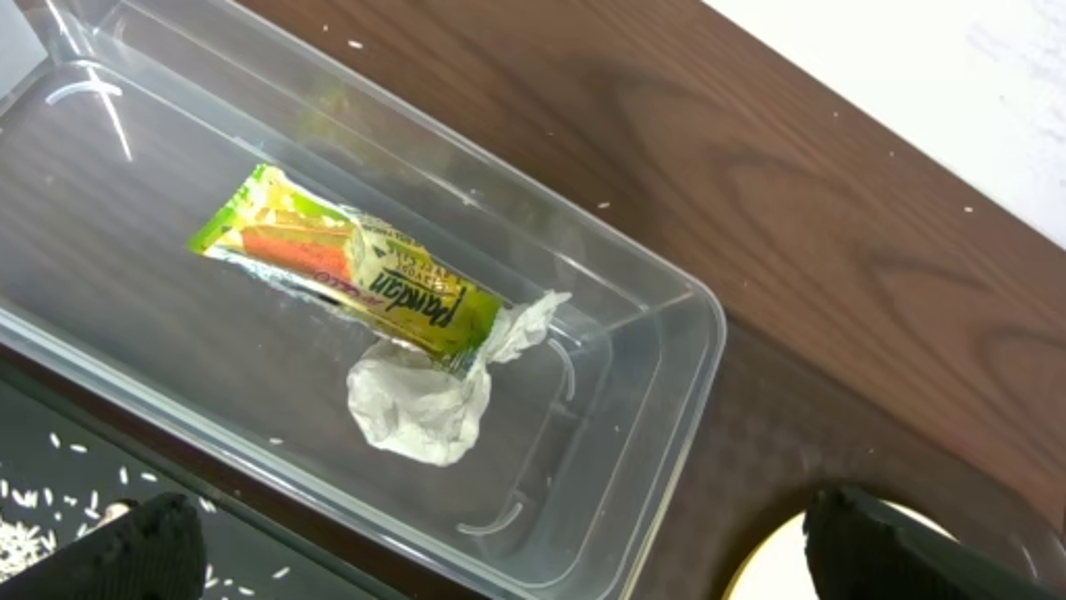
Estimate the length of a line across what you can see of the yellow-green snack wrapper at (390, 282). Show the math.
Actual size ≈ 13.3 cm
Edges: (226, 205), (491, 329)
Size in pixels = √((491 - 226)² + (329 - 205)²) = 293 px
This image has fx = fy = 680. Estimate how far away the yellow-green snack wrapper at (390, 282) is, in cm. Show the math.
Distance = focal length · actual size / size in pixels = 680 · 13.3 / 293 = 30.9 cm
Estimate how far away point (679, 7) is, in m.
0.434
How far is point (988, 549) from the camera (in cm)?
37.8
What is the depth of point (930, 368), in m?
0.405
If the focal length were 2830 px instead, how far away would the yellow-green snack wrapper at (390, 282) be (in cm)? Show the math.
Distance = focal length · actual size / size in pixels = 2830 · 13.3 / 293 = 128.5 cm
